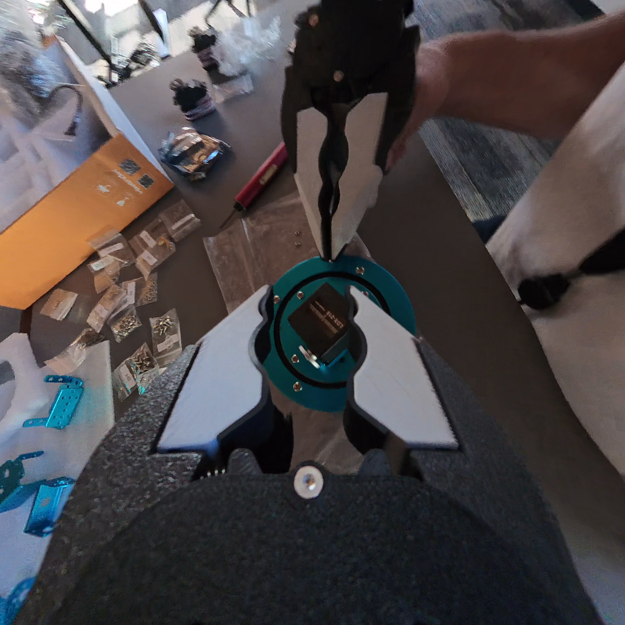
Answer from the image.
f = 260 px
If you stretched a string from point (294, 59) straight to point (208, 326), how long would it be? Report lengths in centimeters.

25.2

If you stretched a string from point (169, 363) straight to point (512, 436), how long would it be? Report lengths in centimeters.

34.5

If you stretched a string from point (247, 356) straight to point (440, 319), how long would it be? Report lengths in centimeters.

22.1

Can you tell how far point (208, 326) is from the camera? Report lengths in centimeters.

30.7

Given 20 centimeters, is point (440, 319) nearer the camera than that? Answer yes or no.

No.

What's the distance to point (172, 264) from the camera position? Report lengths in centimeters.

34.5

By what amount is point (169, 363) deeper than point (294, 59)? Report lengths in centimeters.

12.8

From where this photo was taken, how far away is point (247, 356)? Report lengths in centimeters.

8.7

